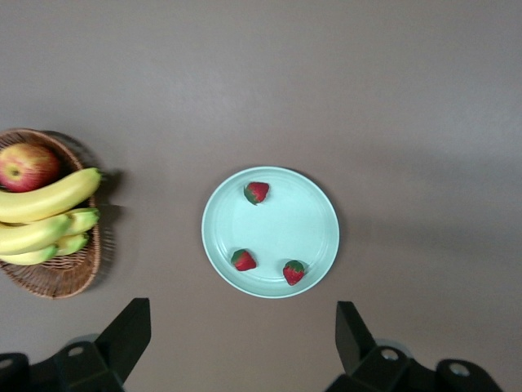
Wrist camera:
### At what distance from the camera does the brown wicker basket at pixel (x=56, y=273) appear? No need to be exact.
0.54 m.

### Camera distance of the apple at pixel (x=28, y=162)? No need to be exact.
0.44 m.

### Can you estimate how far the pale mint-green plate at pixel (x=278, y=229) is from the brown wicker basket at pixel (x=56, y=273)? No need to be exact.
0.40 m.

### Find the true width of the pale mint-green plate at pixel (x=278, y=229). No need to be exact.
0.20 m.

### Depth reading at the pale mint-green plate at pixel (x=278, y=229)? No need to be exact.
0.47 m.

